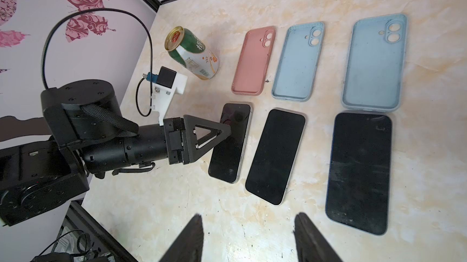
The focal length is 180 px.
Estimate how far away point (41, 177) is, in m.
0.211
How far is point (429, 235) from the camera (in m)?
0.210
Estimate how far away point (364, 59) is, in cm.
29.5
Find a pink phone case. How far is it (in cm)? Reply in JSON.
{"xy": [254, 57], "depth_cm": 40.9}
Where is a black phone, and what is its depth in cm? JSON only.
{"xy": [357, 192], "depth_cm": 24.6}
